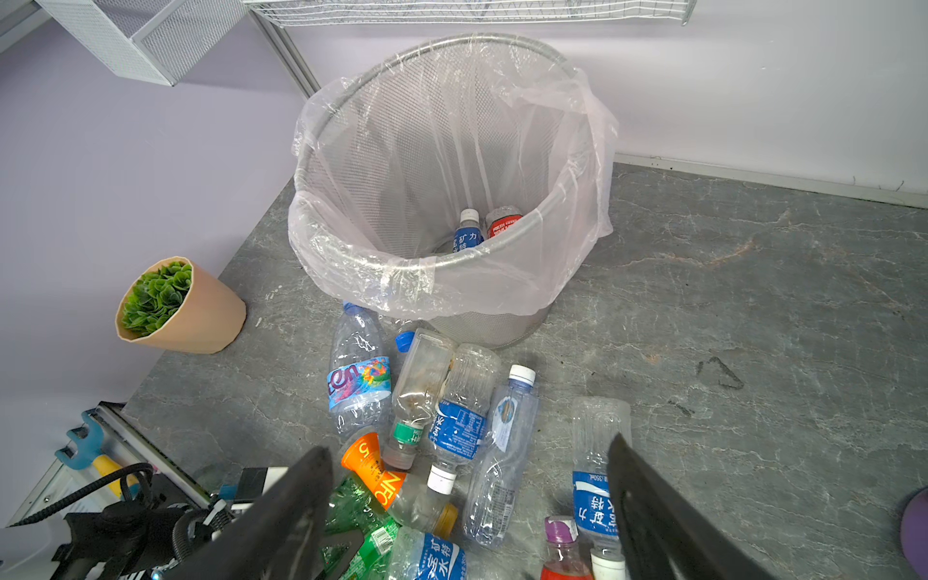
Distance the end effector must still advance to draw level with the blue-labelled bottle at 466,233? Use a full sentence.
The blue-labelled bottle at 466,233 lies ahead of the gripper tips, along the gripper axis, by 41.4 centimetres.
Distance the end effector must still advance to draw level with the bin at 437,260? Use a full sentence.
The bin at 437,260 lies ahead of the gripper tips, along the gripper axis, by 14.2 centimetres.
aligned with the bin at 437,260 within 3 centimetres? Yes or no?
yes
What's the sideways correction so the jaws line up with the blue-labelled bottle at 466,233? Use a full sentence.
Centering the tool tip on the blue-labelled bottle at 466,233 calls for a sideways translation of 0.2 centimetres to the right.
